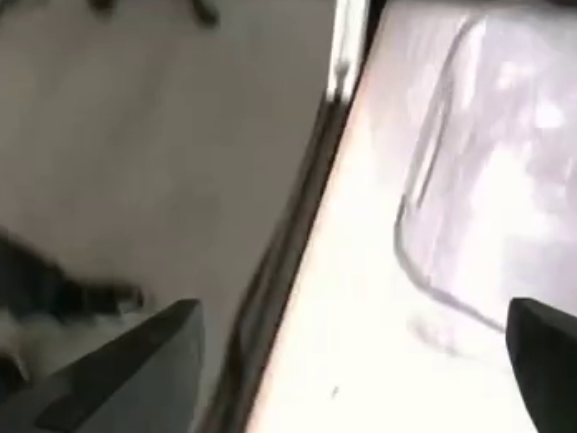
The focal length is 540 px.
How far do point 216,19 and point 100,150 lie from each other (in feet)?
1.68

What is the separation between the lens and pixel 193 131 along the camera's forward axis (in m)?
1.39

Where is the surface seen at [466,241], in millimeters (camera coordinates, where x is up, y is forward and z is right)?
(-16, 336, 113)

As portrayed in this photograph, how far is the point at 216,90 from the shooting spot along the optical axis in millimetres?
1443

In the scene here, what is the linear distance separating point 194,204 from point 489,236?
3.319ft

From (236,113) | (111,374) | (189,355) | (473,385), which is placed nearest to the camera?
(111,374)

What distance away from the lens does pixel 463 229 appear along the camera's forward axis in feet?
1.11

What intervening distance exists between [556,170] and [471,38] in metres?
0.13

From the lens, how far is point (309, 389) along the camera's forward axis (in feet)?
1.02

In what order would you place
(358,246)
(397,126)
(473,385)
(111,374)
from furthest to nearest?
(397,126) → (358,246) → (473,385) → (111,374)

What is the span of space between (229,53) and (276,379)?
4.288ft

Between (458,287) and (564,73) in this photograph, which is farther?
(564,73)

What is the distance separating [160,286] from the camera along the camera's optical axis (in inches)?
47.31

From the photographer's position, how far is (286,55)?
4.762 feet

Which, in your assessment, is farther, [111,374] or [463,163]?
[463,163]

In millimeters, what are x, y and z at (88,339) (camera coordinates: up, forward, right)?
(-261, 1150, -423)

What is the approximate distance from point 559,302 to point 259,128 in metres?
1.11

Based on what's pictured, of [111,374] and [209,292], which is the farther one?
[209,292]

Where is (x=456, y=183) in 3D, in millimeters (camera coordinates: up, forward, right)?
(22, 356, 113)

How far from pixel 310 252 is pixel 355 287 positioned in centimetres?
3.8

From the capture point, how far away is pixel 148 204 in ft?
4.29

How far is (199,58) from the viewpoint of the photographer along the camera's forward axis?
4.959 ft

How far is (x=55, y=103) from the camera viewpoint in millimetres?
1536
